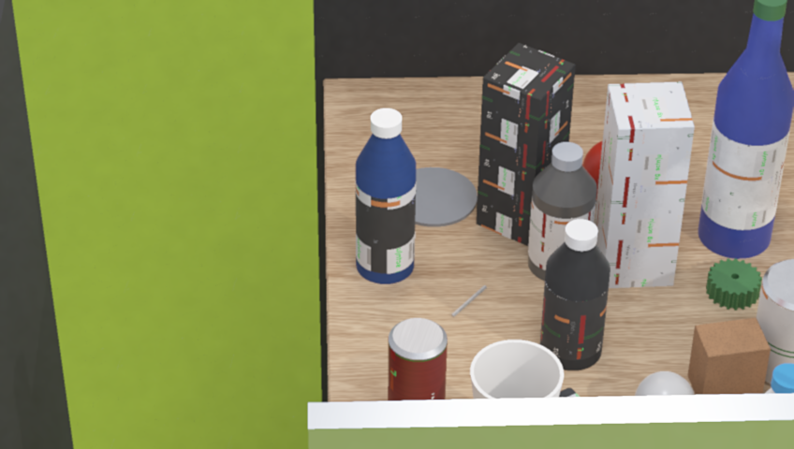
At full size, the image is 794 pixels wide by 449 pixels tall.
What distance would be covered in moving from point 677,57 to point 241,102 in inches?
53.85

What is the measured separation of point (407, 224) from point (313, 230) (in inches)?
50.67

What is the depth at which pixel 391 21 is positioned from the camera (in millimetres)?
2308

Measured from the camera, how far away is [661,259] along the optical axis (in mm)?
2076

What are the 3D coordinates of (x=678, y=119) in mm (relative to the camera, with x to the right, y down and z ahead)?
(268, -100, 1973)

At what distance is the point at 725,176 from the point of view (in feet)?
6.801

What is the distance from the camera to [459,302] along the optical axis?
81.93 inches

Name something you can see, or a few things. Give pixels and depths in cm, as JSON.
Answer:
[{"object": "box", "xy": [728, 358], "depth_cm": 193.5}]

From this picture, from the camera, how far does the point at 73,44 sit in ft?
12.179

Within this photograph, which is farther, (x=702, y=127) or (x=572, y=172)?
(x=702, y=127)

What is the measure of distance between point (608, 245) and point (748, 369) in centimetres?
20.0

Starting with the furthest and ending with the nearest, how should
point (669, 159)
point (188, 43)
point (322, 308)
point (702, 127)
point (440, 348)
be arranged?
point (188, 43)
point (322, 308)
point (702, 127)
point (669, 159)
point (440, 348)

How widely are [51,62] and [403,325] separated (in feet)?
6.396

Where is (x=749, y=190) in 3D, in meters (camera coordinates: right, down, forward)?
(0.353, -0.034, 2.073)

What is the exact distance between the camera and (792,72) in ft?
7.793

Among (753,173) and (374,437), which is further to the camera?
(753,173)

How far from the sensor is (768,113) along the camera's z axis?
2011mm

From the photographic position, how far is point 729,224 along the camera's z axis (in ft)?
6.910
